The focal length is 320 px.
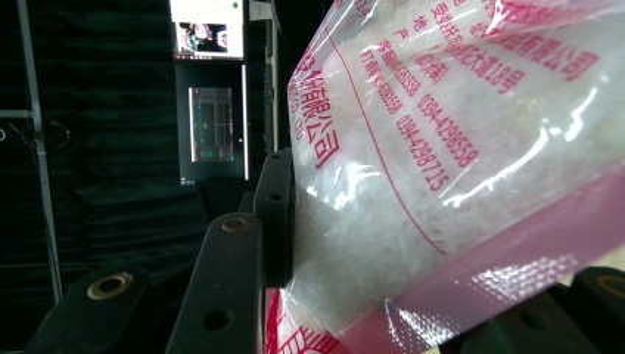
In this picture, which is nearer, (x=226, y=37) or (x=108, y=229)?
(x=226, y=37)

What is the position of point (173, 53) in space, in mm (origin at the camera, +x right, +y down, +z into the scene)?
(-716, -635, 1639)

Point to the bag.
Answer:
(444, 164)

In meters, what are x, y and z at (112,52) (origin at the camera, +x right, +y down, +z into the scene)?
(-1.206, -0.755, 1.917)

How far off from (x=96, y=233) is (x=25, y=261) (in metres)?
0.483

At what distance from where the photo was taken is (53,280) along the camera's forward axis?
2078 mm

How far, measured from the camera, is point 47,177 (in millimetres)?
1985

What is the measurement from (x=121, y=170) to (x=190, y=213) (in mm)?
505

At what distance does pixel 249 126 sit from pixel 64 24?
1288 mm

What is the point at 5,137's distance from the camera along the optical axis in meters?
1.927

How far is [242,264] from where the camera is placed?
0.063m

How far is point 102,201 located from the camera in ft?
6.681

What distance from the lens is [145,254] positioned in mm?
2107

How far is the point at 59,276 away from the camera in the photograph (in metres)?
2.069

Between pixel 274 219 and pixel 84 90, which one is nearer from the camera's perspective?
pixel 274 219

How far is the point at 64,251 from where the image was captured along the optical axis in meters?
2.053

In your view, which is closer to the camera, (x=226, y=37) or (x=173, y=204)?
(x=226, y=37)

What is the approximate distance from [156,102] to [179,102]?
40.9cm
